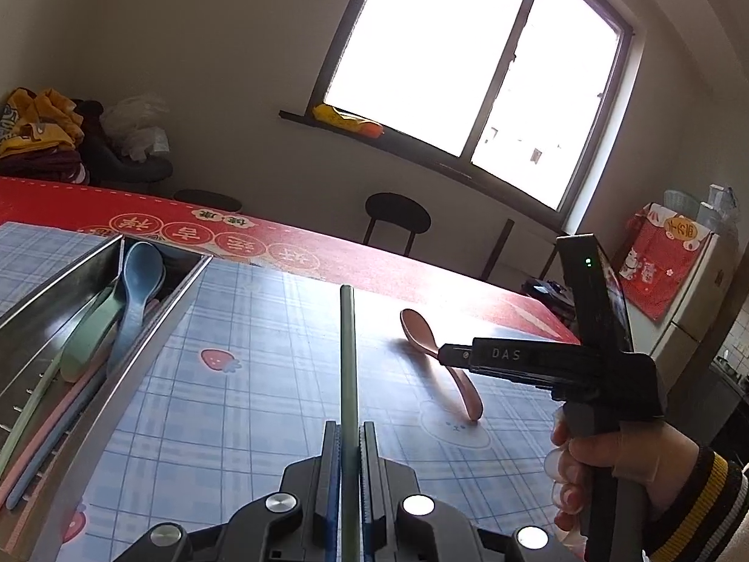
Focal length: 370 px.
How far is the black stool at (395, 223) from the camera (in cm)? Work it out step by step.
Physical size ≈ 21.4 cm
Endpoints: (368, 215), (425, 232)
Size in pixels = √((425 − 368)² + (232 − 215)²) = 59 px
Distance from the camera = focal length × physical size ÷ size in pixels = 370 × 21.4 ÷ 59 = 134.2 cm
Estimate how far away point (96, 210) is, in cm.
40.7
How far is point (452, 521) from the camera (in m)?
0.072
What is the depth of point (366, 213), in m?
1.328
